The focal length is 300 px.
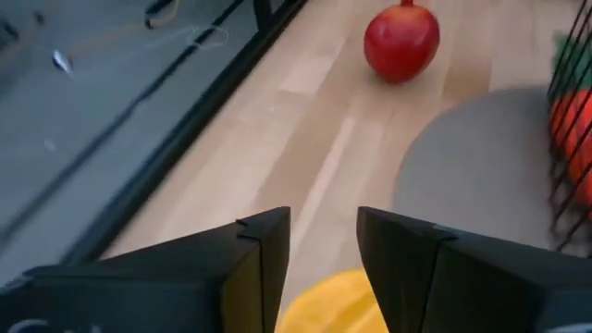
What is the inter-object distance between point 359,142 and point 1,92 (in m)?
2.623

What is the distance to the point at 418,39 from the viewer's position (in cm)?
30.5

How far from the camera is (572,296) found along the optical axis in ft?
0.124

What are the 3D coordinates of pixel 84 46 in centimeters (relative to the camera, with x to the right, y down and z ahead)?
(-160.4, -92.0, 221.9)

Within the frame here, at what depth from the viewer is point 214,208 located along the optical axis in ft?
0.937

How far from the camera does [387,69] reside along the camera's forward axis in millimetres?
334

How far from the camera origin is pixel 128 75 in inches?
77.67

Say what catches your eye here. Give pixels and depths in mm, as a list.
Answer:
- apple (401,42): 308 mm

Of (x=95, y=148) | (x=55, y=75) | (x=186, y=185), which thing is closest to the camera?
(x=186, y=185)

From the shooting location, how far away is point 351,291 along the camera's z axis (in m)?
0.172

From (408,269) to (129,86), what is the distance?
7.208 ft

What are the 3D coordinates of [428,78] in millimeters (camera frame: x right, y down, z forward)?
(160, -113, 367)

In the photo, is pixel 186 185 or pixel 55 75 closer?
pixel 186 185

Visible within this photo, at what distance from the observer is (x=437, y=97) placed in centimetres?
34.5

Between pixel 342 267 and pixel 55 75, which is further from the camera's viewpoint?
pixel 55 75

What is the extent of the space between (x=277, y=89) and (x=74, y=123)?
1.856 m

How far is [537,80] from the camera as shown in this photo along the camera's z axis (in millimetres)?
343

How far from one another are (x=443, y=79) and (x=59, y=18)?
9.621 ft
